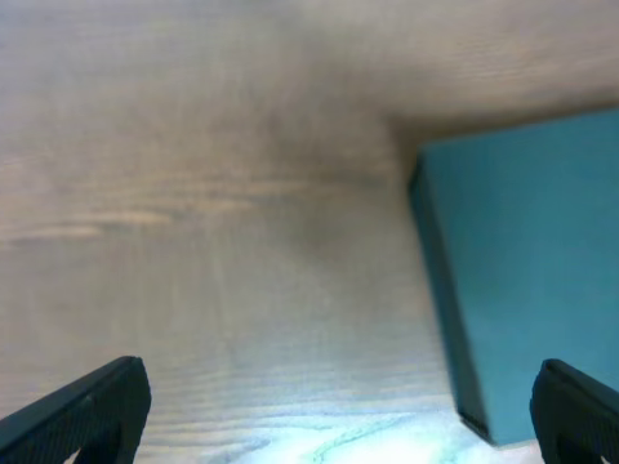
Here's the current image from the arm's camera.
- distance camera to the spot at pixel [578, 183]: 10 inches
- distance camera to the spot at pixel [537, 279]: 9 inches
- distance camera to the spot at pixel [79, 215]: 15 inches
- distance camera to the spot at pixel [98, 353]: 13 inches
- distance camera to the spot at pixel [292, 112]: 15 inches
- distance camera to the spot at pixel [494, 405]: 9 inches
